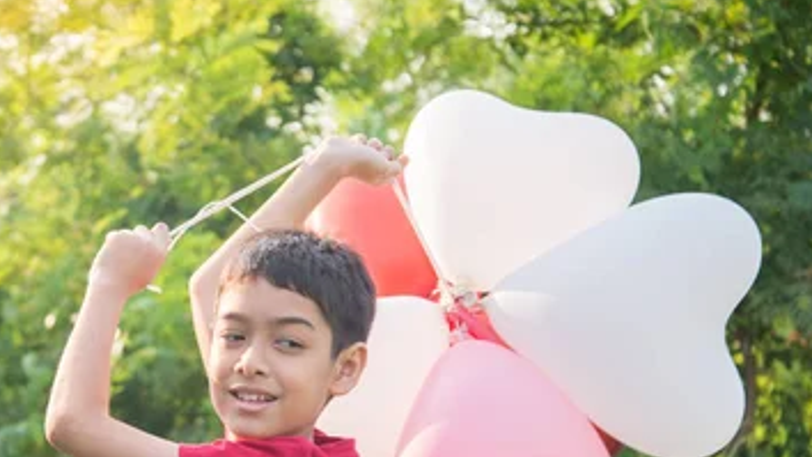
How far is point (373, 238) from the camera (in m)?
2.740
